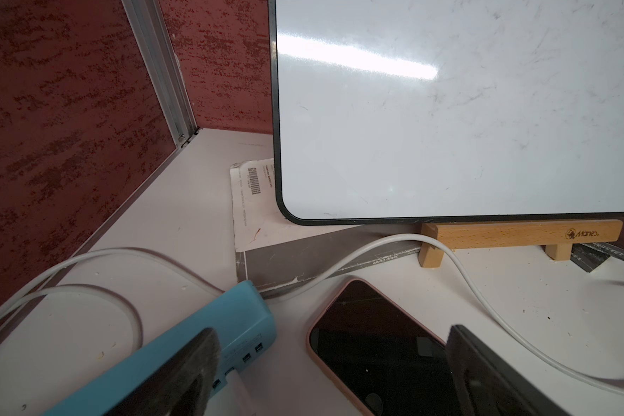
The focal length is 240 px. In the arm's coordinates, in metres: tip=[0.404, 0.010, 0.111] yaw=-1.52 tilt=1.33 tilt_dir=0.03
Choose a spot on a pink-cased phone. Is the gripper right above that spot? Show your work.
Pink-cased phone: at (320, 364)
Spot straight below the gripper: (320, 404)
Gap right in the image ≈ -0.001 m
Gap up in the image ≈ 0.021 m
Image right, in the arm's axes = (cos(yaw), sin(yaw)) = (cos(-1.52), sin(-1.52)) = (0.051, -0.999)
Image up, in the arm's axes = (-sin(yaw), cos(yaw)) = (0.999, 0.051)
Move = gap right · image right + gap up · image up = -0.001 · (0.051, -0.999) + 0.021 · (0.999, 0.051) = (0.021, 0.002) m
Target = tip + move = (0.404, 0.010) + (0.021, 0.002) = (0.425, 0.012) m
Length of the move = √(0.021² + 0.002²) = 0.021 m
Lined up (within 0.02 m)? 0.021 ≥ 0.02, so no
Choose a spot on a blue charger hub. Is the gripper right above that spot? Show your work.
Blue charger hub: at (240, 318)
Spot straight below the gripper: (320, 404)
Gap right in the image ≈ -0.055 m
Gap up in the image ≈ 0.031 m
Image right, in the arm's axes = (cos(yaw), sin(yaw)) = (cos(-1.52), sin(-1.52)) = (0.051, -0.999)
Image up, in the arm's axes = (-sin(yaw), cos(yaw)) = (0.999, 0.051)
Move = gap right · image right + gap up · image up = -0.055 · (0.051, -0.999) + 0.031 · (0.999, 0.051) = (0.028, 0.057) m
Target = tip + move = (0.404, 0.010) + (0.028, 0.057) = (0.432, 0.067) m
Length of the move = √(0.028² + 0.057²) = 0.064 m
Lined up (within 0.02 m)? 0.064 ≥ 0.02, so no
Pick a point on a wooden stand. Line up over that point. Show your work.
Wooden stand: at (555, 234)
Spot straight below the gripper: (320, 404)
Gap right in the image ≈ 0.211 m
Gap up in the image ≈ 0.110 m
Image right, in the arm's axes = (cos(yaw), sin(yaw)) = (cos(-1.52), sin(-1.52)) = (0.051, -0.999)
Image up, in the arm's axes = (-sin(yaw), cos(yaw)) = (0.999, 0.051)
Move = gap right · image right + gap up · image up = 0.211 · (0.051, -0.999) + 0.110 · (0.999, 0.051) = (0.121, -0.205) m
Target = tip + move = (0.404, 0.010) + (0.121, -0.205) = (0.525, -0.195) m
Length of the move = √(0.121² + (-0.205)²) = 0.238 m
Lined up to begin with (within 0.02 m)? 0.238 ≥ 0.02, so no
